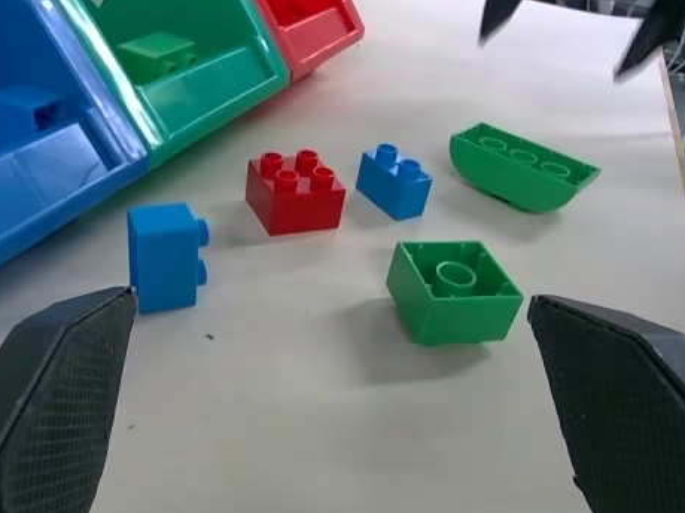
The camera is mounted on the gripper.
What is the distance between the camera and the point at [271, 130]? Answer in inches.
Around 12.8 inches
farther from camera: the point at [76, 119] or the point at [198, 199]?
The point at [198, 199]
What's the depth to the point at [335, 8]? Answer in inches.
Around 15.0 inches
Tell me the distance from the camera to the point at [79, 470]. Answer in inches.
Around 2.8 inches
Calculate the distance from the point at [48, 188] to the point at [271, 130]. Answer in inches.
Around 6.5 inches
